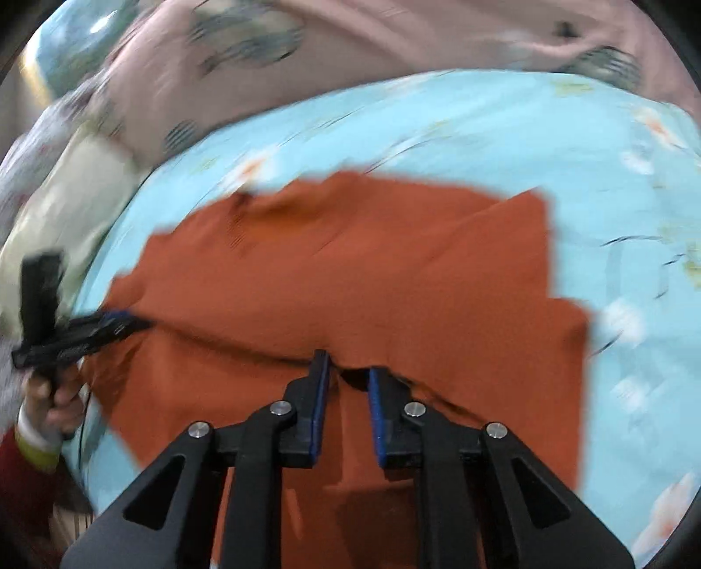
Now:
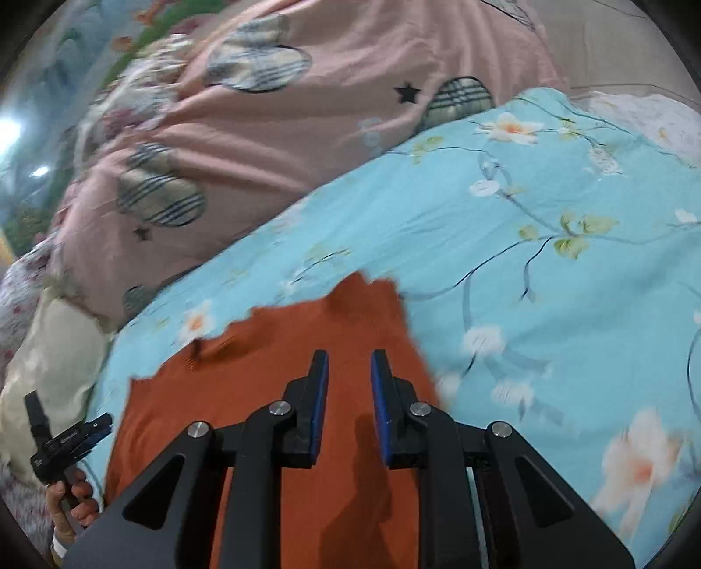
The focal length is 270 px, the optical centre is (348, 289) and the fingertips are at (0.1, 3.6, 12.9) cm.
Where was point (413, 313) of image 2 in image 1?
[557, 249]
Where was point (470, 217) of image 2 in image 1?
[620, 182]
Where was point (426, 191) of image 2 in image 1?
[574, 127]
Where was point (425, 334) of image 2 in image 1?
[566, 279]
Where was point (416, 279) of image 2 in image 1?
[564, 212]
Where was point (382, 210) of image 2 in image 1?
[525, 120]
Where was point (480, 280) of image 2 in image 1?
[628, 254]
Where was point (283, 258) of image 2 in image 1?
[387, 122]
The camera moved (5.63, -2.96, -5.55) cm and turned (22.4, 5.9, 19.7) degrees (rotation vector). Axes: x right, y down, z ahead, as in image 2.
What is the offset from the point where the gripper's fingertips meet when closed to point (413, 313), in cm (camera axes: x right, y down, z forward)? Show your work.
Same point in image 1: (557, 249)
Lens distortion: too large to triangulate
Depth by eye ≈ 20.2 cm
Right of the camera ≈ 5.0 cm
Down from the camera ≈ 1.9 cm
From the fingertips = (right, down, depth) - fingertips = (5.0, 1.9, 20.2) - (0.1, 3.6, 12.9) = (4.9, -1.7, 7.3) cm
Would closing now pinch that exact spot? no
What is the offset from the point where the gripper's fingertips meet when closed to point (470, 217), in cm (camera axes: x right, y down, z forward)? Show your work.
Same point in image 1: (620, 182)
Lens distortion: too large to triangulate
Depth by eye ≈ 22.7 cm
Right of the camera ≈ 11.4 cm
Down from the camera ≈ -6.7 cm
From the fingertips = (right, down, depth) - fingertips = (11.4, -6.7, 22.7) - (0.1, 3.6, 12.9) = (11.3, -10.3, 9.8) cm
Would closing now pinch that exact spot? no
